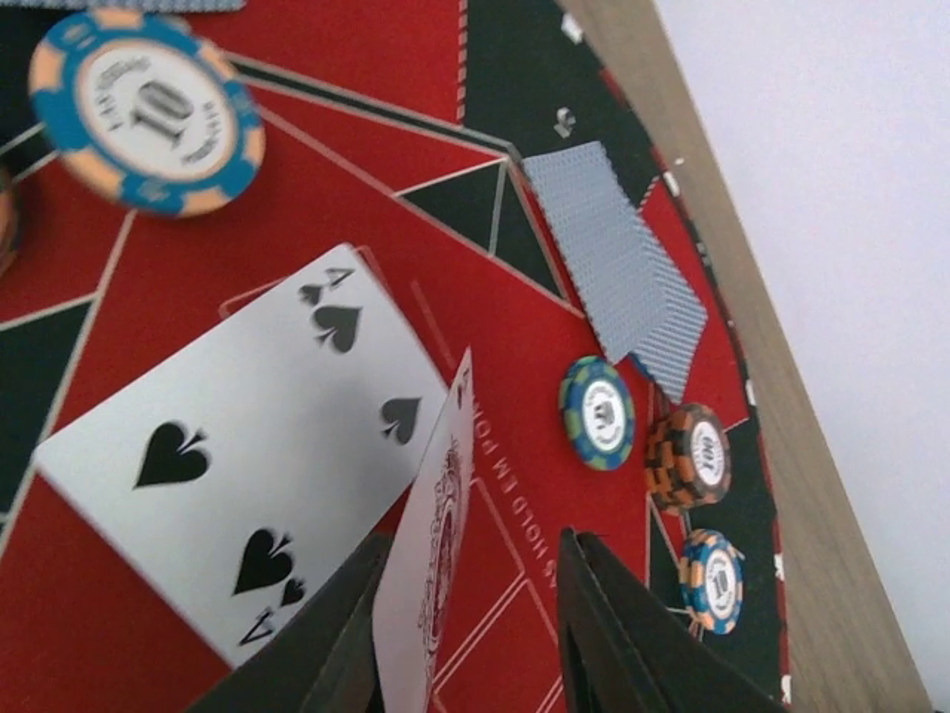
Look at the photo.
Q1. If you faced the camera, which of your ears, left or right, would be farther from the chip located at (x=146, y=112)?
A1. Left

Q2. Which half of the picture would contain the card located at (x=239, y=468), right or left, after a flip that keeps the left and right edges where they are?
A2. Left

